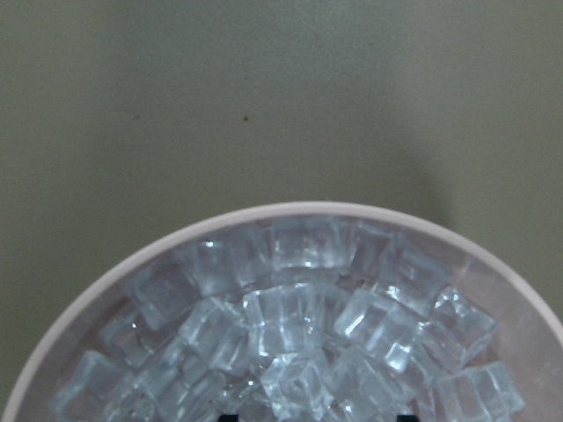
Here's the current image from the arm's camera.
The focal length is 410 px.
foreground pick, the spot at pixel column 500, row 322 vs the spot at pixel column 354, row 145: the spot at pixel column 500, row 322
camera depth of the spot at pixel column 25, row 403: 13.1 centimetres
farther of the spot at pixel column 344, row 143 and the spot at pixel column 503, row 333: the spot at pixel column 344, row 143
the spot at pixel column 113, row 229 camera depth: 21.3 centimetres
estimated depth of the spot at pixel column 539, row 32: 21.1 centimetres
